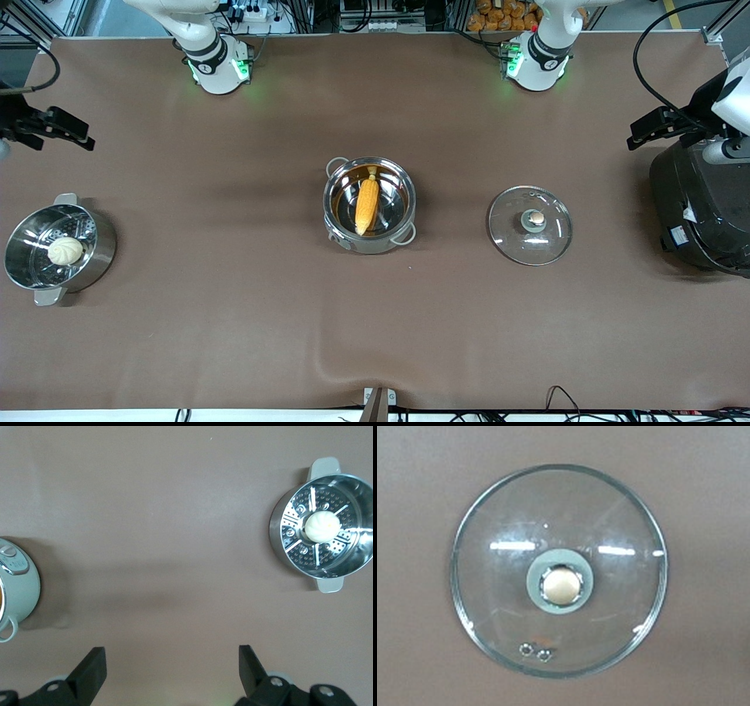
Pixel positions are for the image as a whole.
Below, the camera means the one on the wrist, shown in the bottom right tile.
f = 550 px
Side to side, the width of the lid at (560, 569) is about 24 centimetres.
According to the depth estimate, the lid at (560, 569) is 56 centimetres from the camera.
